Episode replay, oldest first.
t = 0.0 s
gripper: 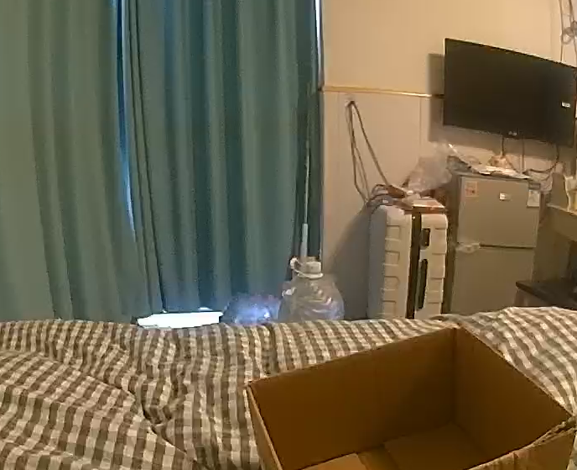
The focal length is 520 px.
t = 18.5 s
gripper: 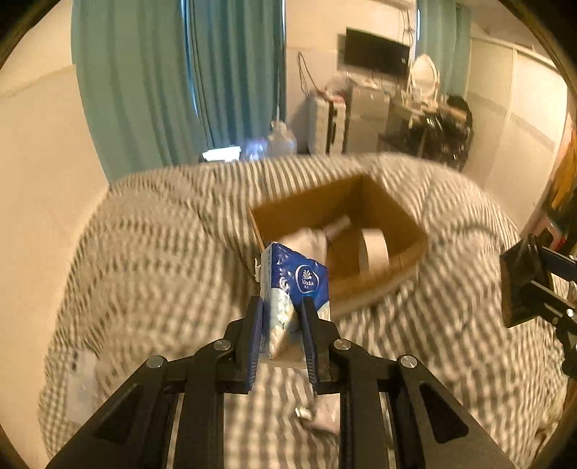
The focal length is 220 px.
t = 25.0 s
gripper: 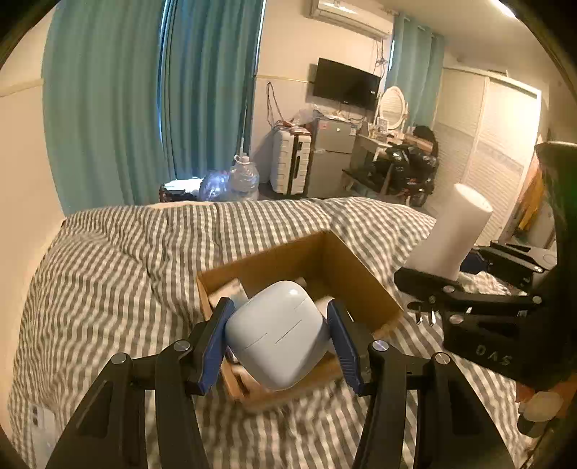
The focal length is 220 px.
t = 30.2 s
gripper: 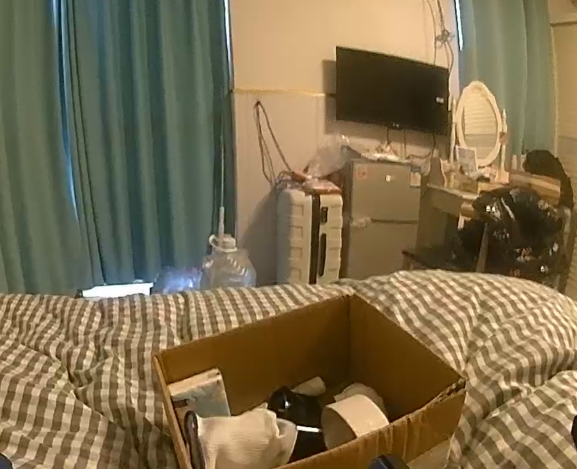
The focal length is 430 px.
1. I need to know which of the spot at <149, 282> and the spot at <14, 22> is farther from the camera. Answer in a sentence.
Comparing the spot at <14, 22> and the spot at <149, 282>, the more distant object is the spot at <149, 282>.
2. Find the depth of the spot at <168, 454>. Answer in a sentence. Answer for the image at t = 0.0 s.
The spot at <168, 454> appears at a camera distance of 43cm.
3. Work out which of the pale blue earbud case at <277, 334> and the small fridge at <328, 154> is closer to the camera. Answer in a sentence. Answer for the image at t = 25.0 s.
Of the pale blue earbud case at <277, 334> and the small fridge at <328, 154>, the shallower in depth is the pale blue earbud case.
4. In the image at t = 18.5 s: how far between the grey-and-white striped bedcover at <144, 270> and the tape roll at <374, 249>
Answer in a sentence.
The estimated distance from the tape roll at <374, 249> to the grey-and-white striped bedcover at <144, 270> is 35cm.
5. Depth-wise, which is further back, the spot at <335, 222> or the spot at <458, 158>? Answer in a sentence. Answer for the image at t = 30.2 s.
In terms of distance to the camera, between the spot at <335, 222> and the spot at <458, 158> the larger belongs to the spot at <458, 158>.
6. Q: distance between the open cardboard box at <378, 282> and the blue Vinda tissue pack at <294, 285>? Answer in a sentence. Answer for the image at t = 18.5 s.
From the open cardboard box at <378, 282> to the blue Vinda tissue pack at <294, 285> it is 18cm.
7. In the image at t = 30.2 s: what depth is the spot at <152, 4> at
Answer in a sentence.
The estimated depth of the spot at <152, 4> from the camera is 207cm.
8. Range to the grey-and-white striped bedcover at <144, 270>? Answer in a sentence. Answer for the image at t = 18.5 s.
From the lens, the grey-and-white striped bedcover at <144, 270> is about 29cm away.
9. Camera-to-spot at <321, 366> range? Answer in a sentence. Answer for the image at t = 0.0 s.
The range from the camera to the spot at <321, 366> is 45cm.
